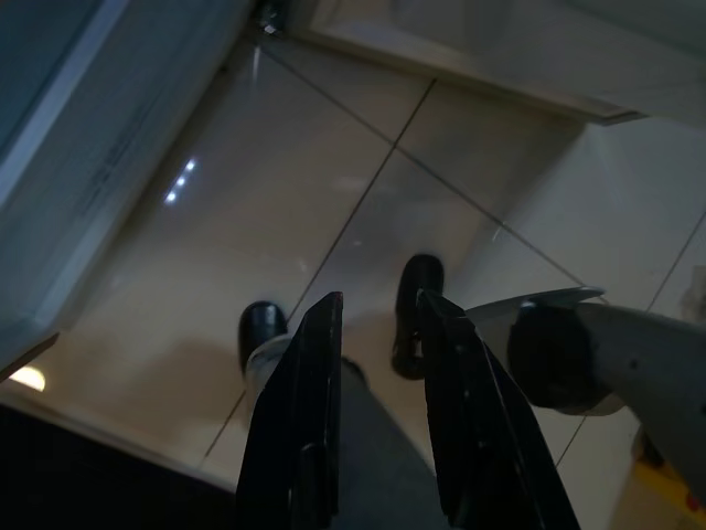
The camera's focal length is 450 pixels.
Question: The point at (373, 319) vs the point at (616, 401), which is nearer the lens?
Answer: the point at (616, 401)

Question: What's the straight distance from the point at (373, 319) over to the point at (260, 285)?
Answer: 170 millimetres

Question: How far does the point at (575, 271) lie from the point of view of this shot?
Answer: 718 millimetres

